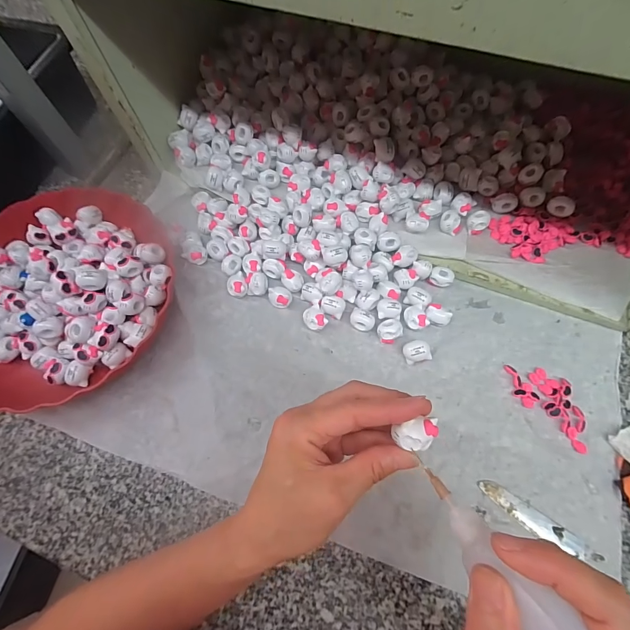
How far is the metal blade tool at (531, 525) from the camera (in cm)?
30.8
